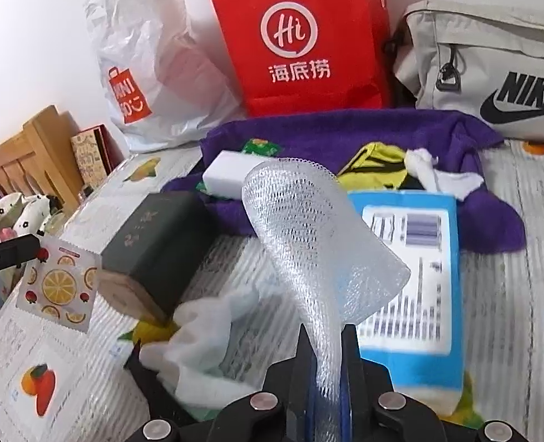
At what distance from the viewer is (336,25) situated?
394 millimetres

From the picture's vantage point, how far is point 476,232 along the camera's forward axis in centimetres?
25.2

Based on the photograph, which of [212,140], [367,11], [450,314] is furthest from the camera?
[212,140]

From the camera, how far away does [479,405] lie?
167 millimetres

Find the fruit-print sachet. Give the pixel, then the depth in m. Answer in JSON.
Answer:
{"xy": [59, 286], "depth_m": 0.227}

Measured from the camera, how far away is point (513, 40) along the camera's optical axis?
30.0cm

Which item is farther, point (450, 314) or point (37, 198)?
point (37, 198)

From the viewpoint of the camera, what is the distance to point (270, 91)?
1.680 feet

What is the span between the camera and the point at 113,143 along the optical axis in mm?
917

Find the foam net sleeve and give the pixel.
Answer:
(321, 236)

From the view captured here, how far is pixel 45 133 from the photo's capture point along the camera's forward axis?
0.855 m

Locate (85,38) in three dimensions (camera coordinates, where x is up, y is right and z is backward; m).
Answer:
(0.471, -0.501, -0.701)

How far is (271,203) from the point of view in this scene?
0.399 feet

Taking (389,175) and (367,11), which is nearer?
(389,175)

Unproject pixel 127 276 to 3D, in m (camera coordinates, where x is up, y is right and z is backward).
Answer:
(-0.044, -0.123, -0.270)

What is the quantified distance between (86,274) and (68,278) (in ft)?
0.053

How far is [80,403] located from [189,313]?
0.511ft

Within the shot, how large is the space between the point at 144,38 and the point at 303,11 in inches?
9.34

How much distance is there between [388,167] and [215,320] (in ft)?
0.762
